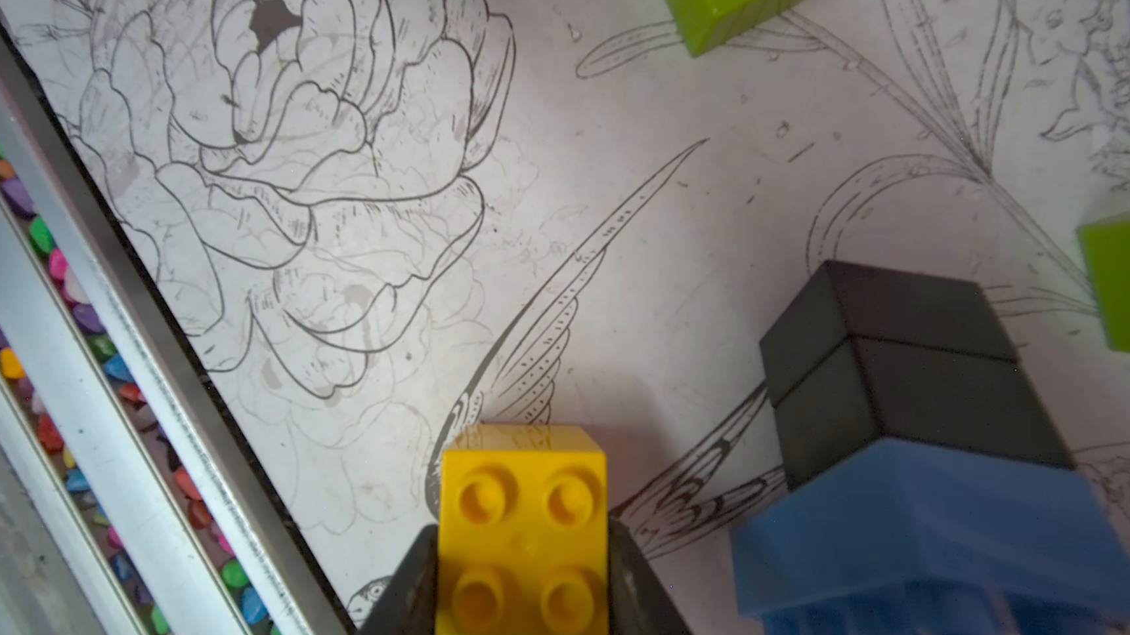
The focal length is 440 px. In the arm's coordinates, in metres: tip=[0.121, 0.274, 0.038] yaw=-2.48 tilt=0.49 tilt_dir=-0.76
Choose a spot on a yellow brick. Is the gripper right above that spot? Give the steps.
Yellow brick: pixel (520, 492)
Where the gripper would land: (524, 551)
Offset right in the picture: about 0.000 m
Offset up in the picture: about 0.016 m
Picture right, in the arm's axes = (cos(yaw), sin(yaw)) = (cos(-2.48), sin(-2.48)) = (-0.789, -0.614)
Picture up, in the arm's axes = (-sin(yaw), cos(yaw)) = (0.614, -0.789)
Move = offset right * picture right + offset up * picture up = 0.000 * (-0.789, -0.614) + 0.016 * (0.614, -0.789) = (0.010, -0.013) m
Goal = tip + move = (0.121, 0.274) + (0.010, -0.013) = (0.131, 0.261) m
Length of the move = sqrt(0.010^2 + (-0.013)^2) = 0.016 m
Lined up (within 0.02 m)? 0.016 < 0.02, so yes
